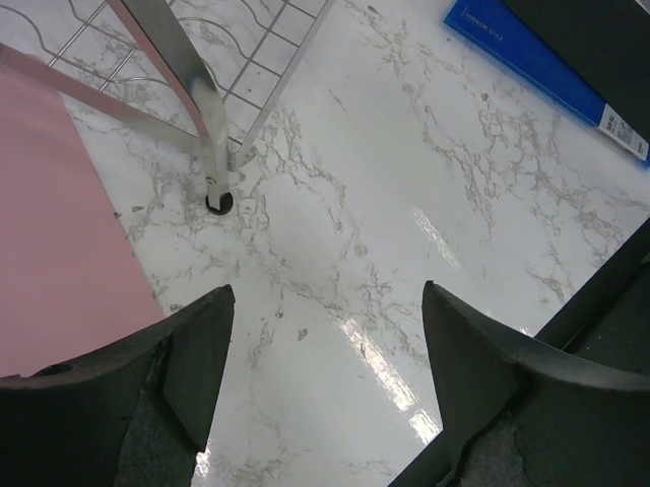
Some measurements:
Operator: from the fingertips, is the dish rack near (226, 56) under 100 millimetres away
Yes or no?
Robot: no
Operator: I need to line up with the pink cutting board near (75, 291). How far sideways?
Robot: left: 192 millimetres
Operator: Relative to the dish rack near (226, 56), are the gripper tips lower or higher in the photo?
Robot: lower
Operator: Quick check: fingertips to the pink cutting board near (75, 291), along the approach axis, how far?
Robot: ~83 millimetres
